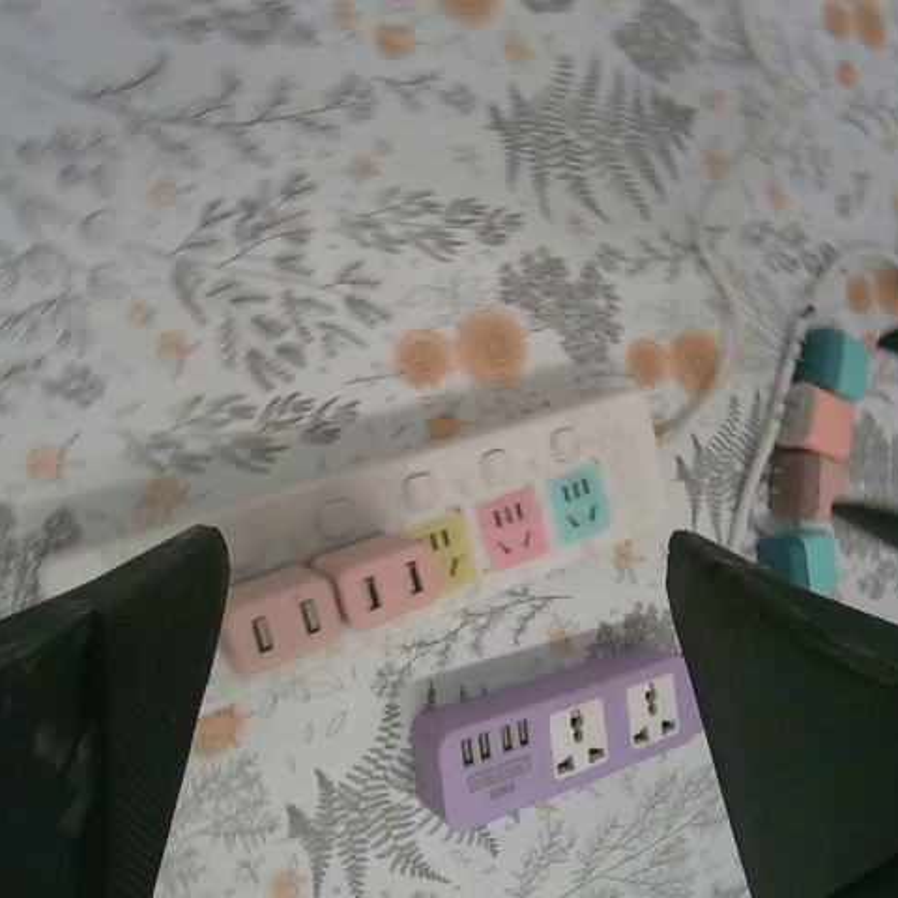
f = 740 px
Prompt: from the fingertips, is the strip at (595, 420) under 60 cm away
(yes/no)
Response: Yes.

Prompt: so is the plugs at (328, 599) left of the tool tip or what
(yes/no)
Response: Yes.

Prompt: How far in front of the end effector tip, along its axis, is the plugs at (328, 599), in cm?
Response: 5 cm in the pointing direction.

